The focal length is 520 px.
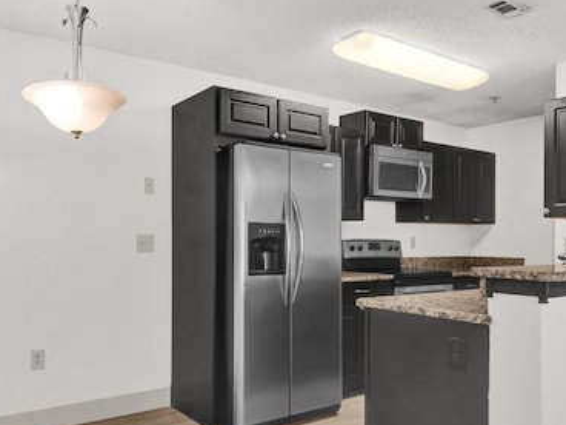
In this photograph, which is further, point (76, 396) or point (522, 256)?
point (522, 256)

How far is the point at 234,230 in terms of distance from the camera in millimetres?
3227

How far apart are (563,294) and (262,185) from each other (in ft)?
6.16

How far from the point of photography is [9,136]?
3.17m

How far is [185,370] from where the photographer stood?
3.55 metres

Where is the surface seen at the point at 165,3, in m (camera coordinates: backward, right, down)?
(-2.89, -0.65, -1.14)

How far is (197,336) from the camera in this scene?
3418 millimetres

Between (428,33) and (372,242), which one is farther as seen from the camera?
(372,242)

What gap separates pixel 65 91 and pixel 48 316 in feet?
5.47

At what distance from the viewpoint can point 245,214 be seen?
3.22 m

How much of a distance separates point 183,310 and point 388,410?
5.76 feet

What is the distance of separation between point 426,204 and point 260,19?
9.43 feet

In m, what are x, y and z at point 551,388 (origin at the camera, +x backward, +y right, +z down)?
(-1.78, 0.90, 0.60)

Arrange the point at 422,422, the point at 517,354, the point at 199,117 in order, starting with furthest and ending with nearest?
1. the point at 199,117
2. the point at 422,422
3. the point at 517,354

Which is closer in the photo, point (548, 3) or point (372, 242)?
point (548, 3)

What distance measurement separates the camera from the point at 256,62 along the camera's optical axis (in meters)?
3.89

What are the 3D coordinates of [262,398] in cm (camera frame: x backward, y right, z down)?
(-323, -13, 117)

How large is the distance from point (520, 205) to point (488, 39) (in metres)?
2.67

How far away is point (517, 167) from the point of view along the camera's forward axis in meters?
5.67

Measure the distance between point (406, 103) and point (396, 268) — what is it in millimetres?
1580

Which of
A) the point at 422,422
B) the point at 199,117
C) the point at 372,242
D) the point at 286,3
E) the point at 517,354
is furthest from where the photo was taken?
the point at 372,242

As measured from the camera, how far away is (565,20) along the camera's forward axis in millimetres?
3195

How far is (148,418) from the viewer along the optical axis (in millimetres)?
3469
